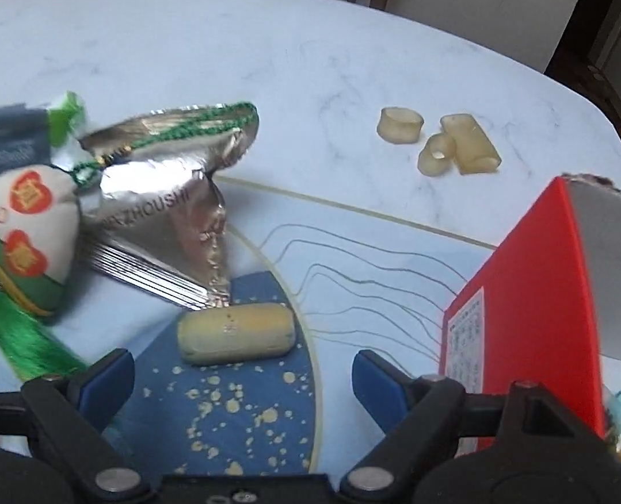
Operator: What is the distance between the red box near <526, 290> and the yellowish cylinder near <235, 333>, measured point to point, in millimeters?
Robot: My estimate is 117 mm.
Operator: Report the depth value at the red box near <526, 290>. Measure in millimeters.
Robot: 138 mm or so.
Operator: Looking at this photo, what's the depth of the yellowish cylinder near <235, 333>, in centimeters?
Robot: 17.6 cm from the camera.
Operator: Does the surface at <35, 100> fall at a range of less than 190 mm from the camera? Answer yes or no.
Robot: No.
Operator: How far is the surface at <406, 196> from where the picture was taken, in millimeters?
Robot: Around 262 mm.
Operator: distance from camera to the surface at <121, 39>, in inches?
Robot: Somewhere near 12.6 in.
